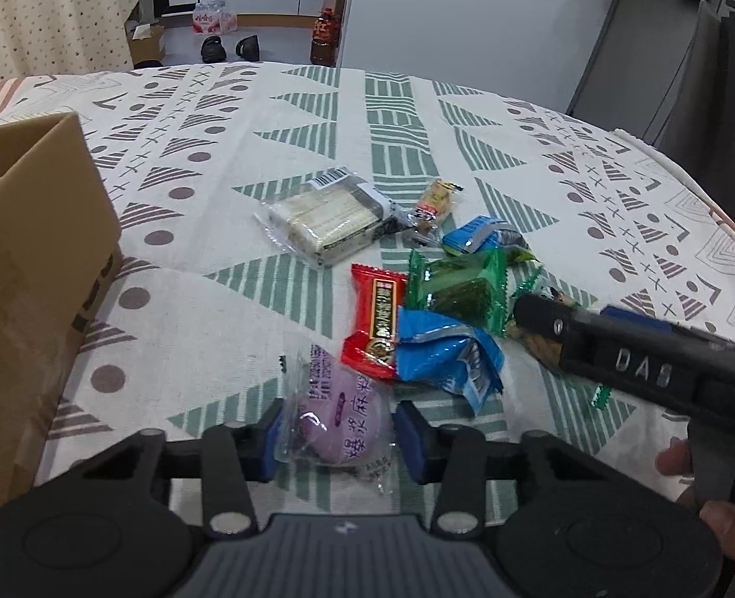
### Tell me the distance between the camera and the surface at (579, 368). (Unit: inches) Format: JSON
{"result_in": 5.3}

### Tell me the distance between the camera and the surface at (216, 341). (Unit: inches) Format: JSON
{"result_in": 6.9}

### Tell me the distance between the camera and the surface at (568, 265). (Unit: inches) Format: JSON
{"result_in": 10.3}

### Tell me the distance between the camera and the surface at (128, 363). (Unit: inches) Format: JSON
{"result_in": 6.1}

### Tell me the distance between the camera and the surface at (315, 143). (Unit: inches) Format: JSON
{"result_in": 12.1}

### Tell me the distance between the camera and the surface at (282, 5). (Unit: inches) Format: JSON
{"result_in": 75.5}

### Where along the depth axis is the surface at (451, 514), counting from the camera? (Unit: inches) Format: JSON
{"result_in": 2.4}

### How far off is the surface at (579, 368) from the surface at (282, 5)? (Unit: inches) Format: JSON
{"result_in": 105.5}

